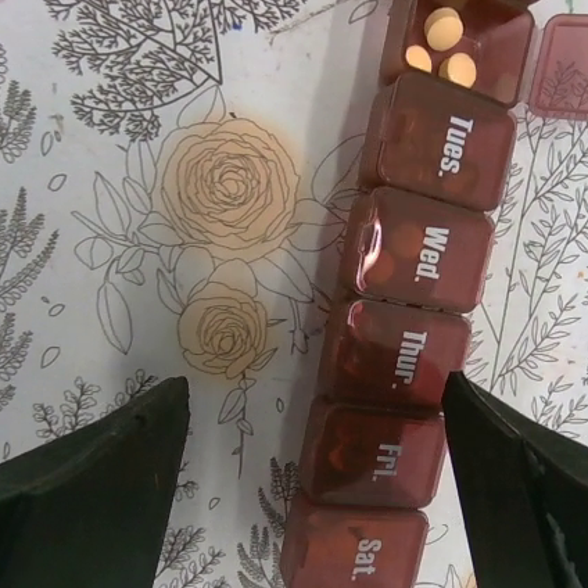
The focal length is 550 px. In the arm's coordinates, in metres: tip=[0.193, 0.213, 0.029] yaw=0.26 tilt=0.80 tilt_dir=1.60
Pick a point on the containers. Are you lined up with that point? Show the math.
Containers: pixel (411, 352)
Spot straight below the gripper: (315, 389)
Error right in the image ≈ 0.024 m
Error up in the image ≈ 0.010 m
Image right, in the arm's axes = (cos(yaw), sin(yaw)) = (cos(0.26), sin(0.26)) = (0.966, 0.257)
Image up, in the arm's axes = (-sin(yaw), cos(yaw)) = (-0.257, 0.966)
Move = error right × image right + error up × image up = 0.024 × (0.966, 0.257) + 0.010 × (-0.257, 0.966) = (0.021, 0.016) m
Goal = tip + move = (0.193, 0.213) + (0.021, 0.016) = (0.214, 0.229) m
Length of the move = √(0.021² + 0.016²) = 0.026 m
Lined up (within 0.02 m)? 0.026 ≥ 0.02, so no
